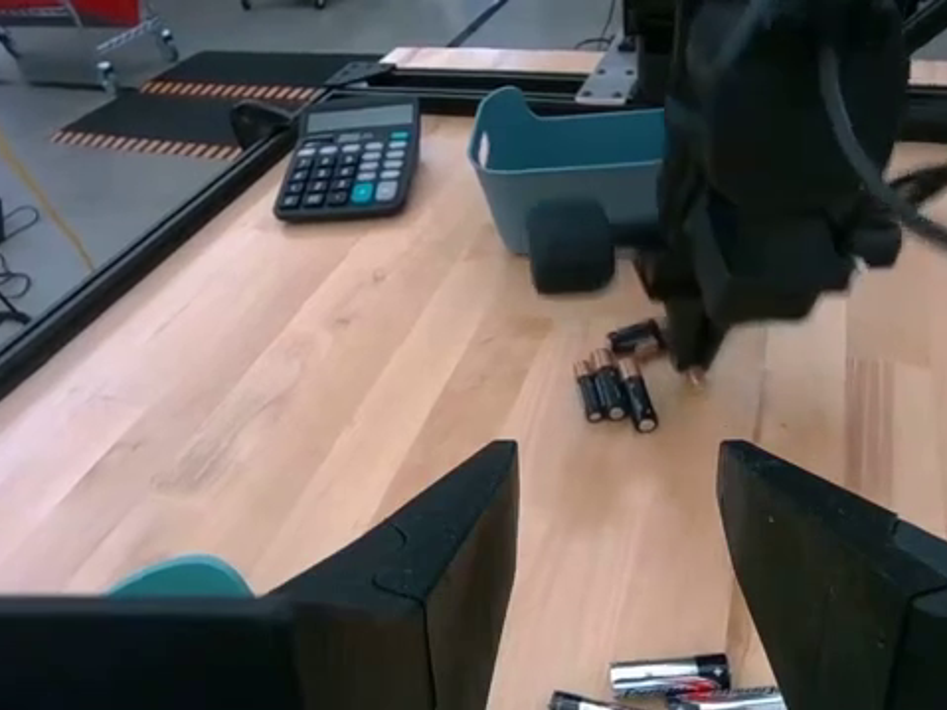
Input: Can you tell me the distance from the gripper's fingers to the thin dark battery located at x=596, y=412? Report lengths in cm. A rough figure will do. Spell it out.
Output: Twenty-six centimetres.
